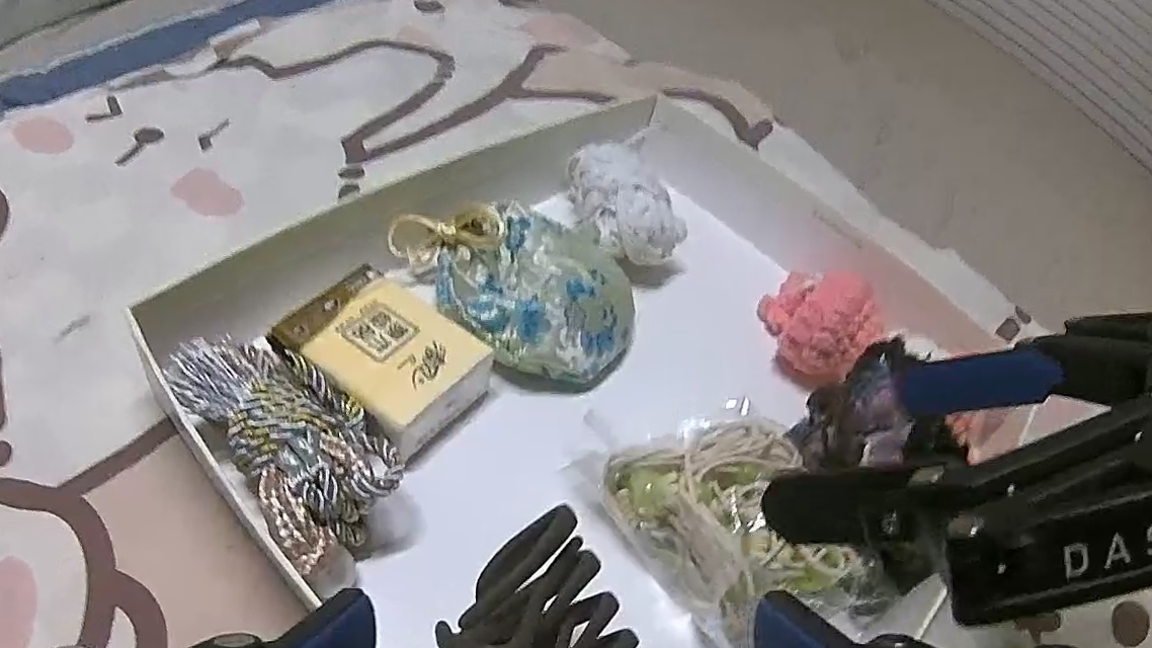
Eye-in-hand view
Quick check: is the blue-green pouch narrow enough for fingers that open to 20 cm?
yep
Which way does the yellow box at 396,357 need to move, left or right, to be horizontally centred in the photo?
right
To be placed on the pink crocheted doll, does the grey yarn ball have to go down or up in the frame?
down
Looking at the picture, is the grey yarn ball down or up from the blue-green pouch? Just say which.
up
Which horizontal direction does the pink crocheted doll take toward the white tray at 234,287 in this image, right or left?
left
The blue-green pouch stays put; if you carried the pink crocheted doll there, would you move it right or left across the image?
left
Determine if the grey yarn ball sits right or left of the pink crocheted doll in the picture.
left
